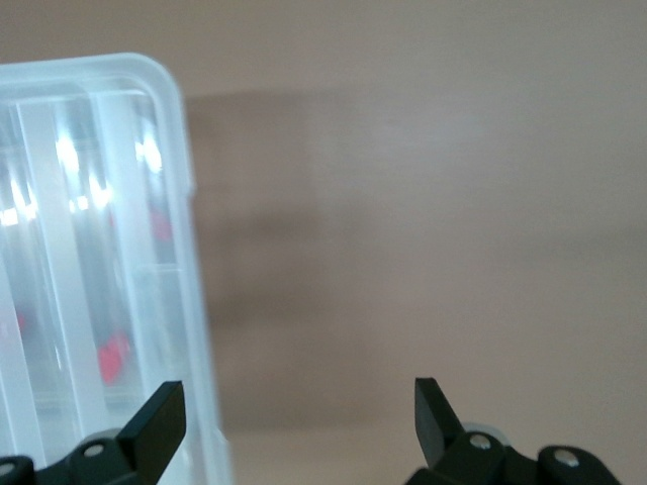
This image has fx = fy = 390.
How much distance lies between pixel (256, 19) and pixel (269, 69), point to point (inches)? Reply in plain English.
The straight-line distance between pixel (256, 19) and pixel (269, 69) is 2.2 in.
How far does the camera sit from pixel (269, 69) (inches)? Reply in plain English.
Pixel (269, 69) lies at roughly 17.3 in from the camera.
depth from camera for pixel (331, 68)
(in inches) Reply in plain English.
The camera sees pixel (331, 68) at a depth of 17.2 in.
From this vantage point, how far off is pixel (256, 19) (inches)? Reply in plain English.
The depth of pixel (256, 19) is 17.0 in.
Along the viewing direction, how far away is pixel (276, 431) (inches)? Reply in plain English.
The camera is separated from pixel (276, 431) by 19.7 in.
